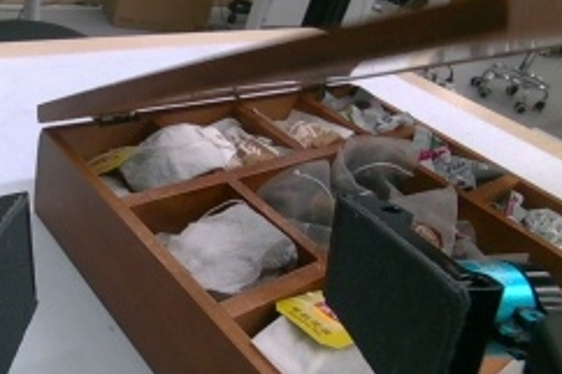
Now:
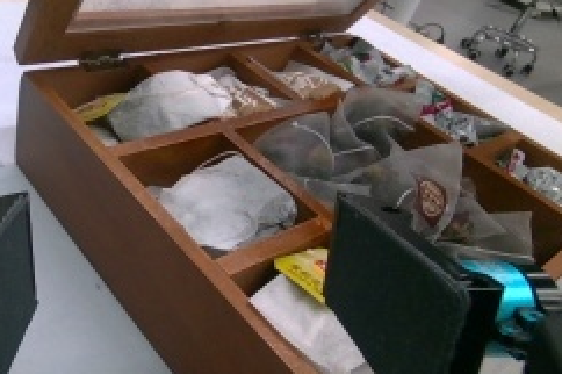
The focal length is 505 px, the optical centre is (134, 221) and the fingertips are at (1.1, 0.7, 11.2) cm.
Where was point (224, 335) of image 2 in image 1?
out of view
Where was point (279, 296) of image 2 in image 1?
[280, 337]
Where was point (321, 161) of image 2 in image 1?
[322, 207]
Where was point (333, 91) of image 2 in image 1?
[334, 139]
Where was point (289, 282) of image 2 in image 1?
[289, 323]
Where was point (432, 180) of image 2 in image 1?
[427, 225]
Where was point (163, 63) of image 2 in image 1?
[172, 117]
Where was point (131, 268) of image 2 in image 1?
[141, 310]
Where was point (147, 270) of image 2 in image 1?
[156, 312]
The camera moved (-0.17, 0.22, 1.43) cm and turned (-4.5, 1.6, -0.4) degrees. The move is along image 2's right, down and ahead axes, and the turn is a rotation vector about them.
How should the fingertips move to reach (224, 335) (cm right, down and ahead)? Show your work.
In image 1: out of view, so can't triangulate
Depth ≈ 15.4 cm
Right of the camera = (x − centre x) × depth / focal length = (224 − 134) × 15.4 / 505 = 2.7 cm
Down from the camera = (y − centre y) × depth / focal length = (335 − 221) × 15.4 / 505 = 3.5 cm
Offset = (right, down, depth) − fingertips = (2.7, 3.5, 15.4) − (1.1, 0.7, 11.2) = (1.6, 2.8, 4.2) cm
Would the fingertips close on that exact spot? no
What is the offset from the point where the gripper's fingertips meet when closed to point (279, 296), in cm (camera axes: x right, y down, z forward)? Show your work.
In image 1: (280, 337)
Lens distortion: small
Corrected for the turn = (280, 337) rotated by (4.5, -1.6, 0.4) degrees = (262, 296)
Parallax in x = 262 − 279 = -17 px
Pixels from centre = 262 − 134 = 128 px
Depth = (focal length × move right − pixels from centre × move ahead) / parallax = (505 × (-0.17) − 128 × 1.43) / (-17) = (-85.85 − 183.04) / (-17) = -268.89 / (-17) = 15.8 cm
Right of the camera = (x − centre x) × depth / focal length = (279 − 134) × 15.8 / 505 = 4.5 cm
Down from the camera = (y − centre y) × depth / focal length = (296 − 221) × 15.8 / 505 = 2.3 cm
Offset = (right, down, depth) − fingertips = (4.5, 2.3, 15.8) − (1.1, 0.7, 11.2) = (3.4, 1.6, 4.6) cm
Would the fingertips close on that exact spot? no
